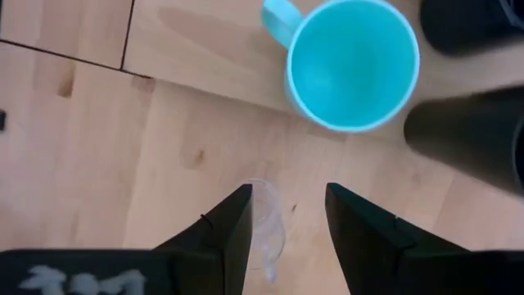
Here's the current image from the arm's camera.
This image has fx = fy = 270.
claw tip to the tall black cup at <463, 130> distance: 146 mm
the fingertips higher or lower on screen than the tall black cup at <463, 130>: Lower
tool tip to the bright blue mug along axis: 138 mm
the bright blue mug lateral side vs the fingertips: Right
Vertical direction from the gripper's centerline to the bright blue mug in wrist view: Up
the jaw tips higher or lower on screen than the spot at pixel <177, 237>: Higher
